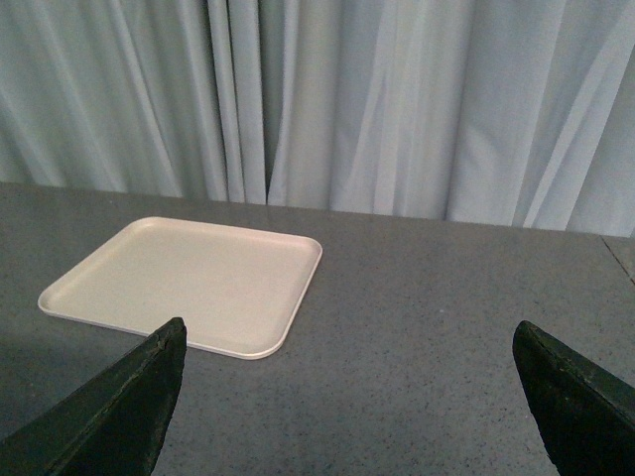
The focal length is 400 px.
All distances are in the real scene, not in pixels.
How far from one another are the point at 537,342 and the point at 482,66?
49.9 cm

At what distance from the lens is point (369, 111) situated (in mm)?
557

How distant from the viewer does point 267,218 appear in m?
0.665

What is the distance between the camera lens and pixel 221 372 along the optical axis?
388 millimetres

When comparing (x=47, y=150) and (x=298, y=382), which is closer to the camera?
(x=298, y=382)

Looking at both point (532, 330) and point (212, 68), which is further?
point (212, 68)

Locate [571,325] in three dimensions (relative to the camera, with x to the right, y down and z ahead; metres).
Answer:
(0.286, 0.093, 0.440)

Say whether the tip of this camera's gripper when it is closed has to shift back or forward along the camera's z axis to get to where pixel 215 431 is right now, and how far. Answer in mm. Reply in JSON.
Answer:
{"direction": "forward", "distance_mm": 234}

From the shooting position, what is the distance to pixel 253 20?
518 millimetres

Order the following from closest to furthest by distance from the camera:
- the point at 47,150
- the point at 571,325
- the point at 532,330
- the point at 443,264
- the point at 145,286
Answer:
1. the point at 532,330
2. the point at 571,325
3. the point at 145,286
4. the point at 443,264
5. the point at 47,150

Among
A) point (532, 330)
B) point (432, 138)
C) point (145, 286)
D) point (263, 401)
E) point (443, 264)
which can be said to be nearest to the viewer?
point (532, 330)

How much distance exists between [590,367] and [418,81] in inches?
20.50

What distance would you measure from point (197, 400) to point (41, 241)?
42.6 cm

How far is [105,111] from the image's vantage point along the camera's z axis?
0.677m

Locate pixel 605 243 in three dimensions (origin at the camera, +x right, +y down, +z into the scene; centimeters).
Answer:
(43.6, 0.1, 59.2)

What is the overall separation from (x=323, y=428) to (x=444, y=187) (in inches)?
16.87

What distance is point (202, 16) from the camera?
20.95 inches

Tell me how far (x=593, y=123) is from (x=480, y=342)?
1.048 ft

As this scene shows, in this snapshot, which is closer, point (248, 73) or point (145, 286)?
point (145, 286)

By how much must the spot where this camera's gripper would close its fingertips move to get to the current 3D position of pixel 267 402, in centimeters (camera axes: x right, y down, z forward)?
(-5.4, 12.3, 25.9)

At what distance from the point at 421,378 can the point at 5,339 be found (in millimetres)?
444

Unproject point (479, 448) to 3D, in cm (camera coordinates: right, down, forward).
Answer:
(13.3, 16.9, 32.1)

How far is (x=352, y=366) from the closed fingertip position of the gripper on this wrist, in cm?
31.2

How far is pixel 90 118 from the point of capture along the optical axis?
669mm

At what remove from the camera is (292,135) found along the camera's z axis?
2.043ft

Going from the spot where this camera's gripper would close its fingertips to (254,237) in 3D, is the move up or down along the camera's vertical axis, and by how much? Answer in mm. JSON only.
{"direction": "up", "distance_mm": 31}

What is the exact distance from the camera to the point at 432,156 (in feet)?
1.988
